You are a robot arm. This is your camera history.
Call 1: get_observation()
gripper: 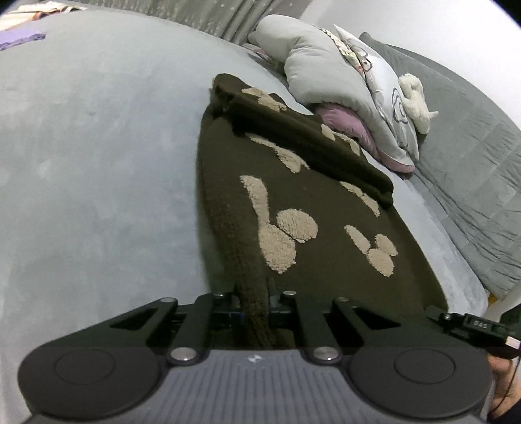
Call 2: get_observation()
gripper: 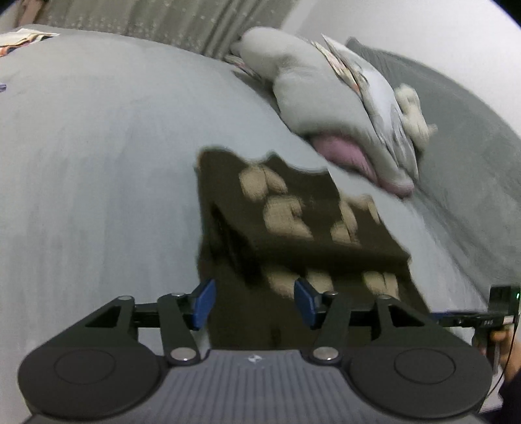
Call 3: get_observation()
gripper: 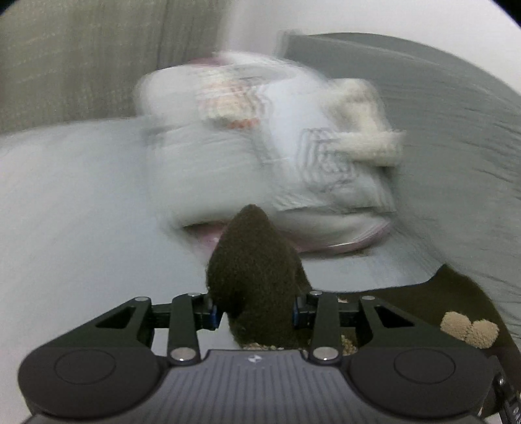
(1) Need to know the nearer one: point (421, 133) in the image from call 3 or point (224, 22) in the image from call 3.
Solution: Pretty sure it's point (421, 133) in the image from call 3.
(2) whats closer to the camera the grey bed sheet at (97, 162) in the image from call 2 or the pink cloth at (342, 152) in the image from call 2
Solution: That's the grey bed sheet.
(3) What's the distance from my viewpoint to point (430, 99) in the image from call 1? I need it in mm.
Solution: 869 millimeters from the camera.
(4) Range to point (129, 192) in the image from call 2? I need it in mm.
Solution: About 234 millimeters.
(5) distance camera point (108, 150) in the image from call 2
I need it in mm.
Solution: Around 260 millimeters.
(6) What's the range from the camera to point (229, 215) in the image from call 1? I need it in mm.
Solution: About 161 millimeters from the camera.
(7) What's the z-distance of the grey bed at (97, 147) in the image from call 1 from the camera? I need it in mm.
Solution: Its depth is about 168 millimeters.
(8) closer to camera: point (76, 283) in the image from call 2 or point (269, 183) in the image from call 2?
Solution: point (76, 283) in the image from call 2
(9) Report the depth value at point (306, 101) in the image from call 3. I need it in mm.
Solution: Depth: 575 millimeters.
